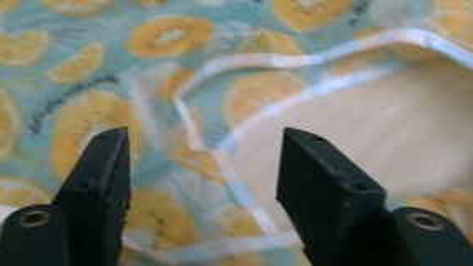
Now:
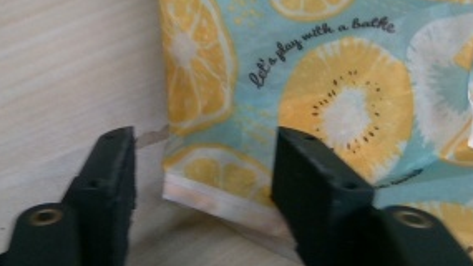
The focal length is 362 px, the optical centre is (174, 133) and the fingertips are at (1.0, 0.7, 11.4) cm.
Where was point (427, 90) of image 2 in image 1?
[150, 117]
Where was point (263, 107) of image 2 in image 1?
[39, 146]
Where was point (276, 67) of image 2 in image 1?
[47, 118]
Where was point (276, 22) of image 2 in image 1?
[47, 88]
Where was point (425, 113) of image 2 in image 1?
[153, 132]
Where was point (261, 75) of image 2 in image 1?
[37, 125]
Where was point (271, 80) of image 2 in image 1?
[44, 127]
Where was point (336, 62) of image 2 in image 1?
[86, 108]
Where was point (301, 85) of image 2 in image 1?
[65, 127]
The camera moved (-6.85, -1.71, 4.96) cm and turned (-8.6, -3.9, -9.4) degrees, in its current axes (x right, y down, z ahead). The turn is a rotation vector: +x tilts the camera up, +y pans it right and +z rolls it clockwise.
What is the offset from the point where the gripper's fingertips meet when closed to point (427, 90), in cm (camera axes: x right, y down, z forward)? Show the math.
Same point in image 1: (150, 117)
Lens distortion: small
With the camera's turn undone = (150, 117) rotated by (8.6, 3.9, 9.4) degrees = (182, 60)
Disparity in x = 182 − 427 = -245 px
Pixels from centre = 182 − 174 = 8 px
Depth = (focal length × move right − pixels from centre × move ahead) ÷ disparity = (362 × (-6.85) − 8 × 4.96) ÷ (-245) = (-2479.7 − 39.68) ÷ (-245) = -2519.38 ÷ (-245) = 10.3 cm
Right of the camera = (x − centre x) × depth ÷ focal length = (427 − 174) × 10.3 ÷ 362 = 7.2 cm
Down from the camera = (y − centre y) × depth ÷ focal length = (90 − 133) × 10.3 ÷ 362 = -1.2 cm
From the fingertips = (right, down, depth) − fingertips = (7.2, -1.2, 10.3) − (1.0, 0.7, 11.4) = (6.2, -1.9, -1.1) cm
Between the fingers? no
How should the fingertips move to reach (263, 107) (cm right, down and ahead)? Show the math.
Same point in image 1: (39, 146)
Lens distortion: small
With the camera's turn undone = (39, 146) rotated by (8.6, 3.9, 9.4) degrees = (69, 72)
Disparity in x = 69 − 263 = -194 px
Pixels from centre = 69 − 174 = -105 px
Depth = (focal length × move right − pixels from centre × move ahead) ÷ disparity = (362 × (-6.85) − (-105) × 4.96) ÷ (-194) = (-2479.7 − (-520.8)) ÷ (-194) = -1958.9 ÷ (-194) = 10.1 cm
Right of the camera = (x − centre x) × depth ÷ focal length = (263 − 174) × 10.1 ÷ 362 = 2.5 cm
Down from the camera = (y − centre y) × depth ÷ focal length = (107 − 133) × 10.1 ÷ 362 = -0.7 cm
From the fingertips = (right, down, depth) − fingertips = (2.5, -0.7, 10.1) − (1.0, 0.7, 11.4) = (1.5, -1.4, -1.3) cm
Between the fingers? maybe
